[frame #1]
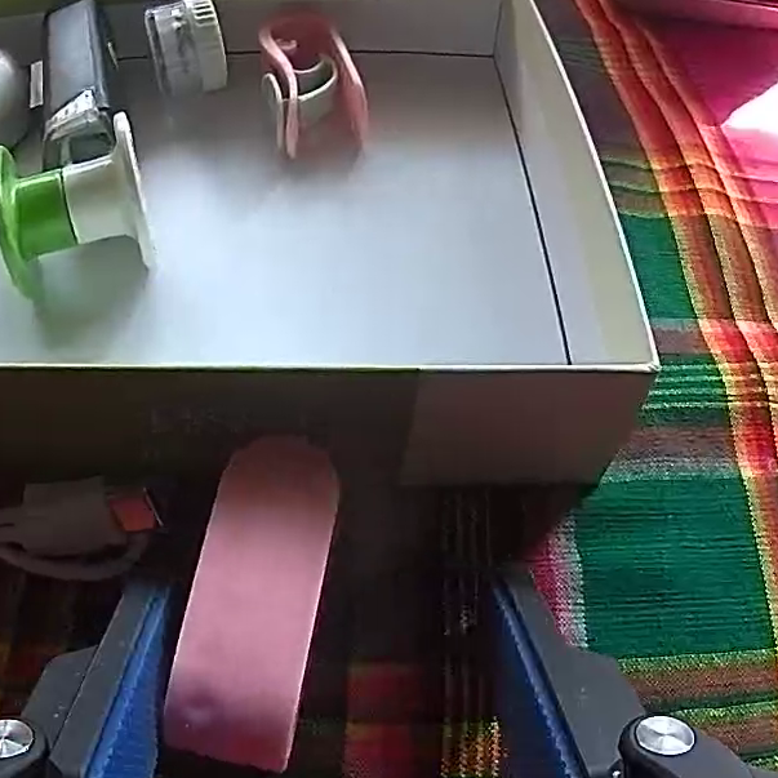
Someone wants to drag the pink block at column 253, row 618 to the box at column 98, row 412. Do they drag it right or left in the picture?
Left.

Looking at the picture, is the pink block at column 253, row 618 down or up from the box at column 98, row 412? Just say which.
Down.

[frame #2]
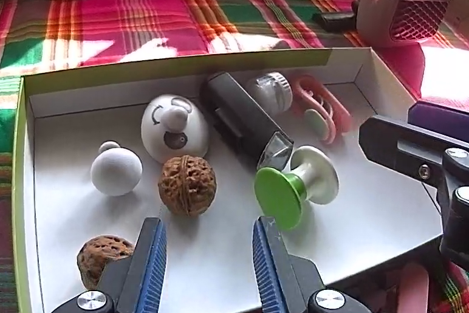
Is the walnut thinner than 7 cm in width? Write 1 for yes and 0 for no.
1

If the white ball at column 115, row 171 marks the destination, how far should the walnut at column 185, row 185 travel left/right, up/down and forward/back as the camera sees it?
3.4 cm left, 0.6 cm up, 0.2 cm forward.

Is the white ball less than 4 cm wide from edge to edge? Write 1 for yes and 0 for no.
1

